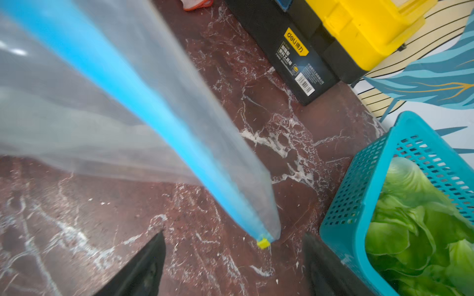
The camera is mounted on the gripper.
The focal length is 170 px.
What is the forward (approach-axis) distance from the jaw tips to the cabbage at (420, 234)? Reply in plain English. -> 7.3 cm in the pointing direction.
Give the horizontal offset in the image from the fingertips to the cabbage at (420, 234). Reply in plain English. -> 22.4 cm right to line up with the cabbage at (420, 234).
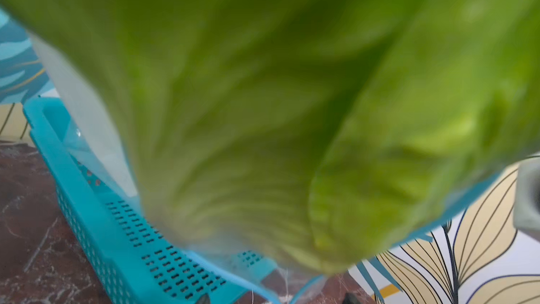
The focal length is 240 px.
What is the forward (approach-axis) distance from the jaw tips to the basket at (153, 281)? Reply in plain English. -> 3.8 cm in the pointing direction.
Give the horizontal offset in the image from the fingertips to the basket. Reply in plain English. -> 7.4 cm left to line up with the basket.
